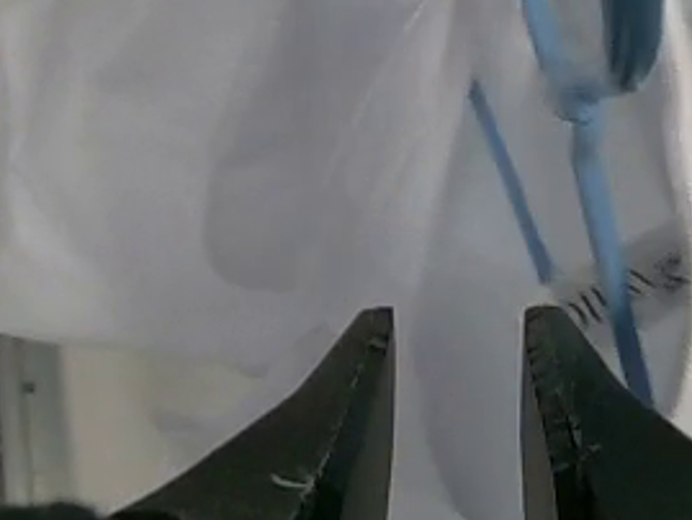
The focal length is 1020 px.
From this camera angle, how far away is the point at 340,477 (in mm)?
100

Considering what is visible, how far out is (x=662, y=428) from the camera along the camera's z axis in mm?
96

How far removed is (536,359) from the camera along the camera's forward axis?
0.13m

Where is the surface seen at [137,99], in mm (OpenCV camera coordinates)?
(-73, -57, 364)

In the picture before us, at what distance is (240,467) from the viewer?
9.2cm

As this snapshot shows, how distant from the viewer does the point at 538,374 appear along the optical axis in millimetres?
123

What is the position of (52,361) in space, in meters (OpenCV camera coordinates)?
(-0.133, 0.046, 0.485)

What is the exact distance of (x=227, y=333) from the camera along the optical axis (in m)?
0.39

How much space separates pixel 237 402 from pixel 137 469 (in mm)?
54

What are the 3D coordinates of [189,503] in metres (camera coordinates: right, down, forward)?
(-0.012, 0.019, 0.083)

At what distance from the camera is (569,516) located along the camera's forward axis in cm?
9.2

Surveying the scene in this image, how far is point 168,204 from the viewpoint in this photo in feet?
1.21

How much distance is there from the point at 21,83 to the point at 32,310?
85 mm

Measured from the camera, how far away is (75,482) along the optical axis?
0.48 m
